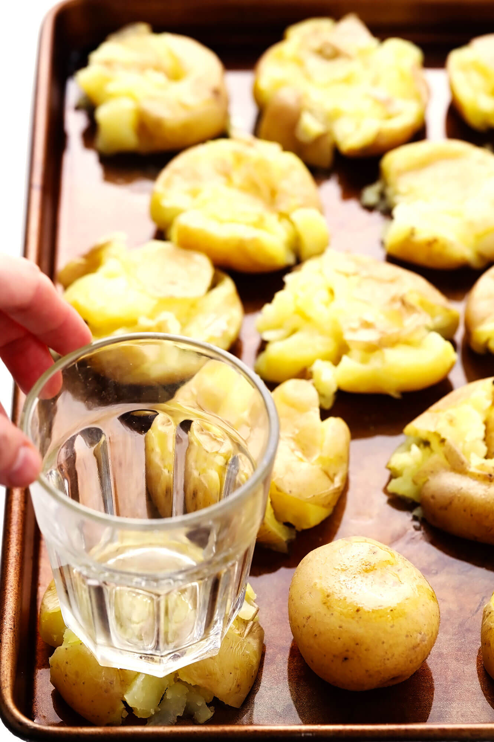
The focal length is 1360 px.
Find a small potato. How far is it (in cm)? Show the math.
Pixel: (356, 328)
Endpoints: (257, 323), (454, 332)
Apparent size = √((454 - 257)² + (332 - 323)²) = 197 px
Real size ≈ 8.0 cm
Depth = focal length × real size / apparent size = 1360 × 8.0 / 197 = 55.2 cm
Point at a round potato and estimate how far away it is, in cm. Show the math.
Pixel: (241, 204)
Endpoints: (155, 183), (326, 226)
Apparent size = √((326 - 155)² + (226 - 183)²) = 176 px
Real size ≈ 7.8 cm
Depth = focal length × real size / apparent size = 1360 × 7.8 / 176 = 60.3 cm
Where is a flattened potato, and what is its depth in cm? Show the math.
Pixel: (150, 690)
Endpoints: (50, 674), (257, 670)
Apparent size = √((257 - 50)² + (674 - 670)²) = 207 px
Real size ≈ 6.7 cm
Depth = focal length × real size / apparent size = 1360 × 6.7 / 207 = 44.0 cm
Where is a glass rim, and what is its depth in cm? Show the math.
Pixel: (184, 517)
Endpoints: (21, 415), (275, 450)
Apparent size = √((275 - 21)² + (450 - 415)²) = 256 px
Real size ≈ 7.5 cm
Depth = focal length × real size / apparent size = 1360 × 7.5 / 256 = 39.8 cm
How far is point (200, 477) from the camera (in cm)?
46.2
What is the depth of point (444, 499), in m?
0.492
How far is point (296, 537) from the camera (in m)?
0.498
